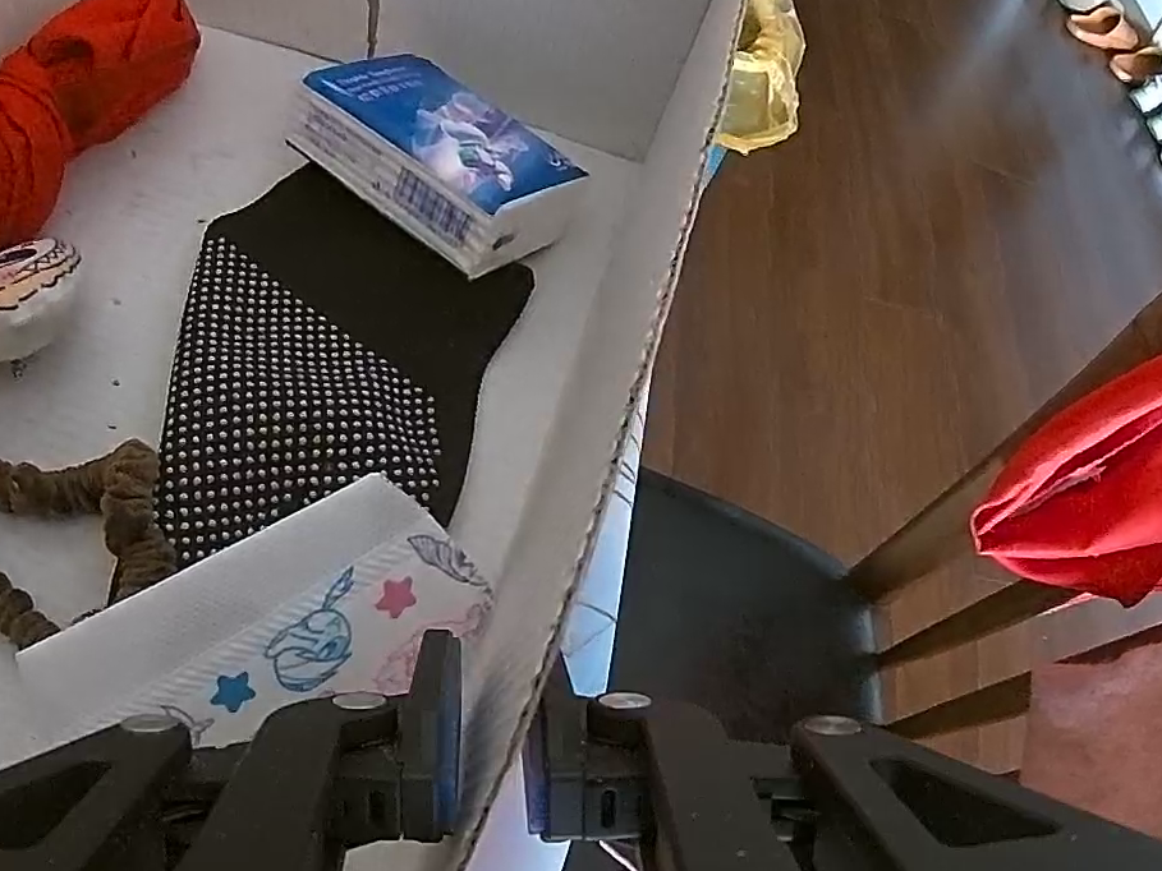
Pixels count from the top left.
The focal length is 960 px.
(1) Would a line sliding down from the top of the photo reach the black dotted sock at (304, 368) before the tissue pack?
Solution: yes
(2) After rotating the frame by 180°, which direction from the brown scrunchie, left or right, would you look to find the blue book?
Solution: left
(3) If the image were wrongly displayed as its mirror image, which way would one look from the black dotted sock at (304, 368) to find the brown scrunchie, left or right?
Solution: right
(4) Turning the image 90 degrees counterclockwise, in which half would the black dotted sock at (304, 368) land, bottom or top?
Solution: bottom
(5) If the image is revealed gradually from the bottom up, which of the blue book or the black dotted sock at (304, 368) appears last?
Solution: the blue book
